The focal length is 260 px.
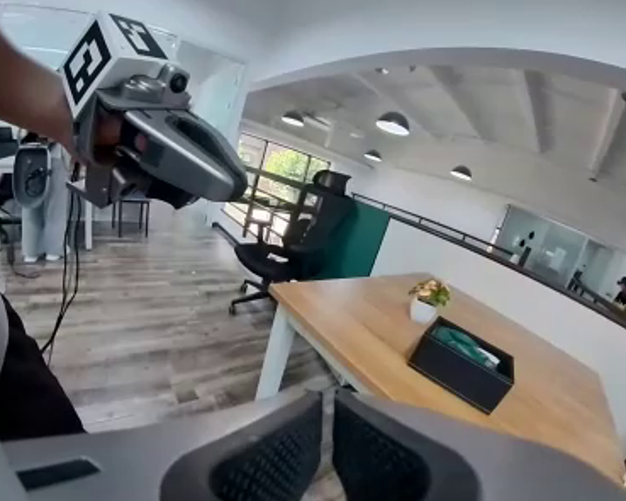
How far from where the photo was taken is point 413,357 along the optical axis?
1.647 feet

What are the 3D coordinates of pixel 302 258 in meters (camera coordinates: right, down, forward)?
(-0.074, 0.061, 1.855)

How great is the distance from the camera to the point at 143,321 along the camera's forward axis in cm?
147.1

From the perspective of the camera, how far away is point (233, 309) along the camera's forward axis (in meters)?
1.88

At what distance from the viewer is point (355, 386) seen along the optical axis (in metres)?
0.48

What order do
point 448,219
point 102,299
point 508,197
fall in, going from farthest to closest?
1. point 448,219
2. point 508,197
3. point 102,299

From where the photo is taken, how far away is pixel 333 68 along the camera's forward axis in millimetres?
2320

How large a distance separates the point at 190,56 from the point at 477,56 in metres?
3.65

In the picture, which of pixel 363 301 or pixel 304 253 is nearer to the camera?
pixel 363 301

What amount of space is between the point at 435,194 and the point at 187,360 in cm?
663.1

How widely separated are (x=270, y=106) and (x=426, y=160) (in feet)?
13.64

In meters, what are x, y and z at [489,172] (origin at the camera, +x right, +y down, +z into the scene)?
(4.245, -1.972, 5.306)

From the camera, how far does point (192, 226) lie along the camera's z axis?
11.592 ft

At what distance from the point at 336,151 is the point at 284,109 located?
1.70 meters

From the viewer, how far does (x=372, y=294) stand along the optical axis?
84.6cm

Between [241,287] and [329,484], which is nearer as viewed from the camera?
[329,484]

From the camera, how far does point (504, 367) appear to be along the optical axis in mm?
450

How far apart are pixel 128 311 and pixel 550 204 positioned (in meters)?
7.24

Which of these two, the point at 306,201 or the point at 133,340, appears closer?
the point at 133,340

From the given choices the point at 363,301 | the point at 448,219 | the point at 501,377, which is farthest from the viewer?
the point at 448,219

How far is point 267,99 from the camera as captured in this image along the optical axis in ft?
17.85

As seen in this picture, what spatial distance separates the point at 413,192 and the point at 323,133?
2889 mm

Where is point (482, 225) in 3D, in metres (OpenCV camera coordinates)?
(4.103, -0.669, 5.460)
